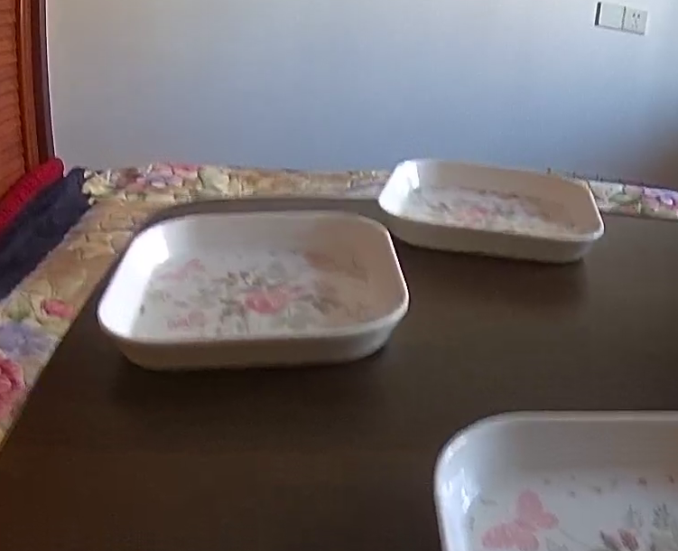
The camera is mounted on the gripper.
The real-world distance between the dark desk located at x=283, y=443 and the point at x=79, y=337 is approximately 14.3 cm.
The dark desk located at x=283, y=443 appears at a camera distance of 25.0 cm.
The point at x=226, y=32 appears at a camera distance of 204.1 cm.
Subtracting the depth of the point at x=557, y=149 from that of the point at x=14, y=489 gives -191.1 cm.
